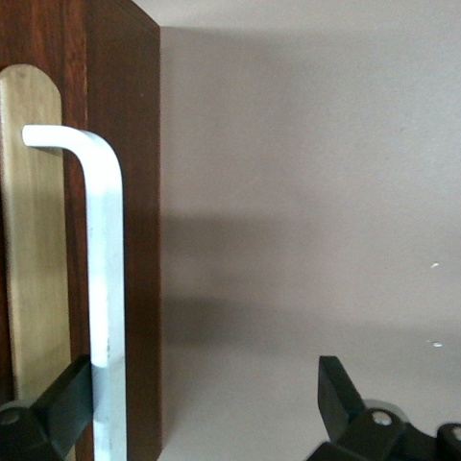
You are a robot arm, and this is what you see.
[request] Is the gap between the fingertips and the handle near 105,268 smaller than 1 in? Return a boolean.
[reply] false
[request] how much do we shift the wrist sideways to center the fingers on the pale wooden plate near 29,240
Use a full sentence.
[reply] The off-center distance of the pale wooden plate near 29,240 from the gripper centerline is 6.8 cm to the left.
